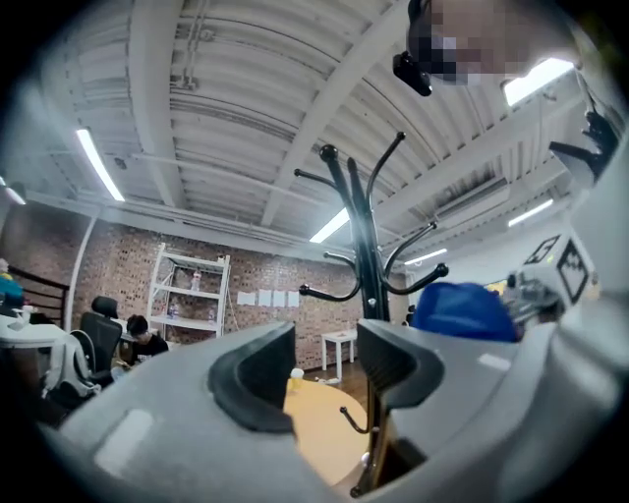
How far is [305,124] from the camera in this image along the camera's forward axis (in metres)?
0.975

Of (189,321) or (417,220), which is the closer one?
(189,321)

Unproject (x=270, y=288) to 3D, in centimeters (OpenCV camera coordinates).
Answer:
(-85.8, 67.1, 248.1)

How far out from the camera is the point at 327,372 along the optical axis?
2188 millimetres

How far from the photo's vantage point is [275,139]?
1.266 metres

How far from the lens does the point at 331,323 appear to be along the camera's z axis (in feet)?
9.351

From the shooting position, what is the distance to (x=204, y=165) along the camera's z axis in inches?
56.33

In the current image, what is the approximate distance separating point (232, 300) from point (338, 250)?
2.147 m

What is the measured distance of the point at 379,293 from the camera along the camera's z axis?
0.746ft

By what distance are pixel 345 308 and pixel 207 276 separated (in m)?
2.756

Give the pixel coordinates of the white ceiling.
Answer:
(226, 87)

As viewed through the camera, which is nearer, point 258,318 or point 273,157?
point 273,157

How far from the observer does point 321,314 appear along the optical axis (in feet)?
9.207

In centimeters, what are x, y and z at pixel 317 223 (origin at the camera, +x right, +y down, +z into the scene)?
(-3.4, -51.3, 280.8)

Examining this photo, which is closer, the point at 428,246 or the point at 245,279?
the point at 245,279

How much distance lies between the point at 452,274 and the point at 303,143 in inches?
195.58

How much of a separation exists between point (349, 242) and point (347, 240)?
57mm

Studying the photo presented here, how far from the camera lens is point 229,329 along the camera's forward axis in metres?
1.905
